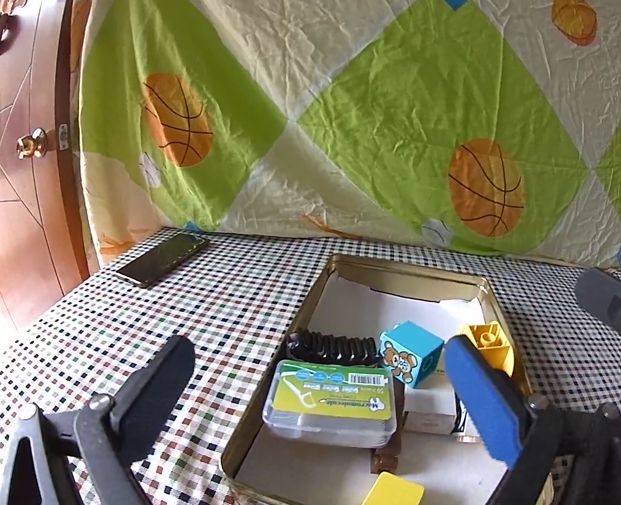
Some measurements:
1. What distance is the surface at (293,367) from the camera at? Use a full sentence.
The surface at (293,367) appears at a camera distance of 18.8 centimeters.
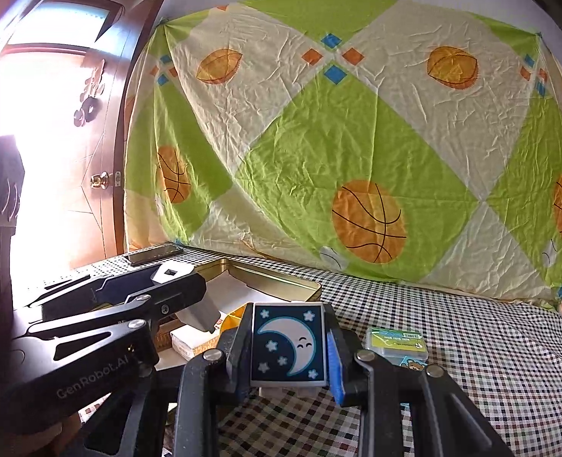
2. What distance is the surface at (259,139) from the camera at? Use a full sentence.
The surface at (259,139) appears at a camera distance of 48.4 centimeters.
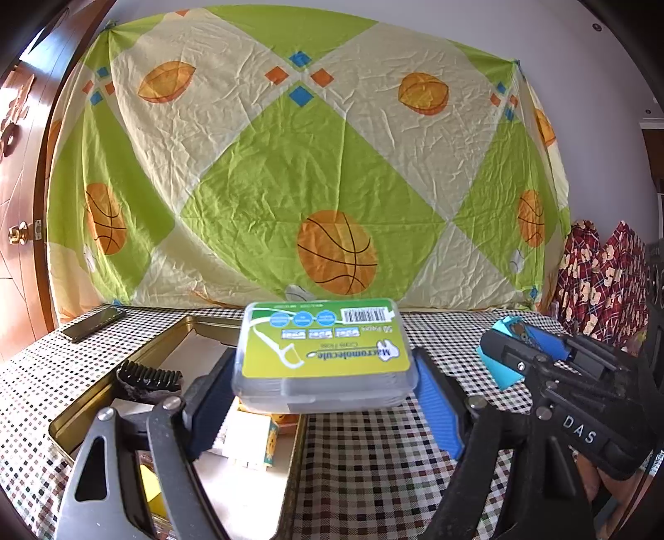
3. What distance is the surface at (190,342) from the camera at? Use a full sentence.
The surface at (190,342) appears at a camera distance of 32.5 centimeters.
